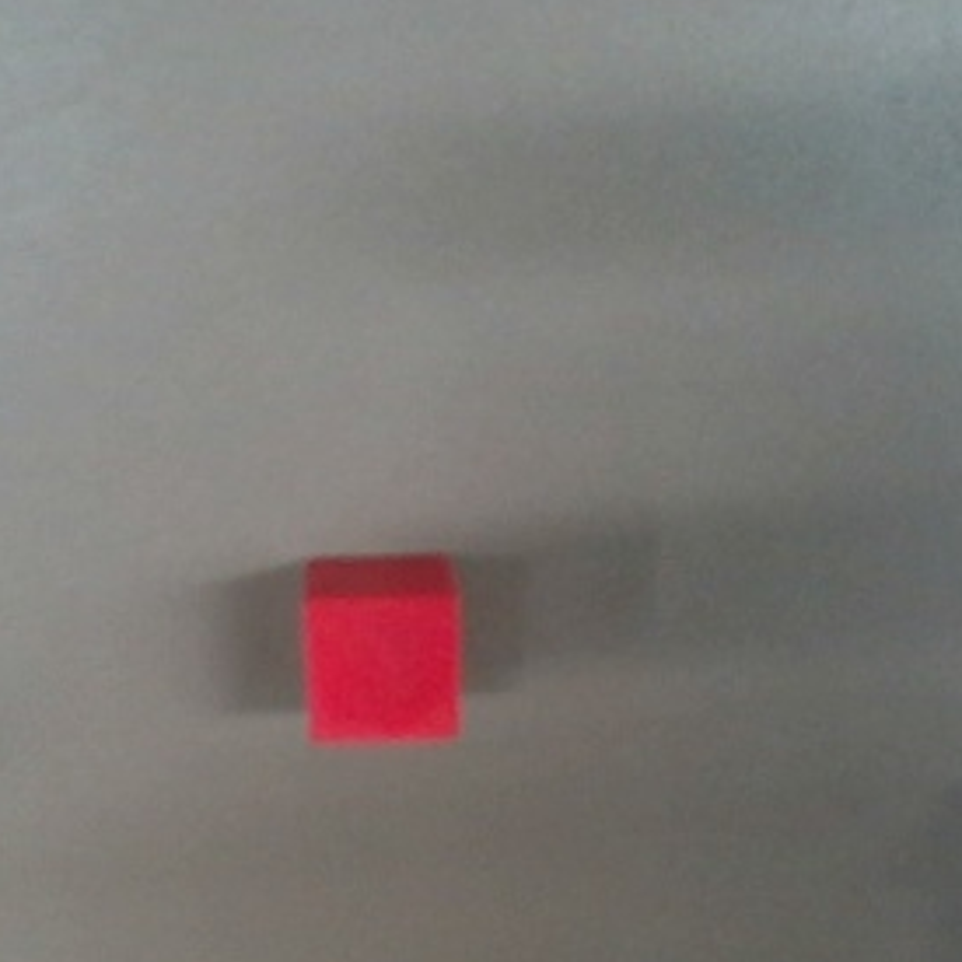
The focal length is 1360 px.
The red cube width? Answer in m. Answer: 0.034 m wide.
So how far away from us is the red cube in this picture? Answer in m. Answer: Around 0.301 m.
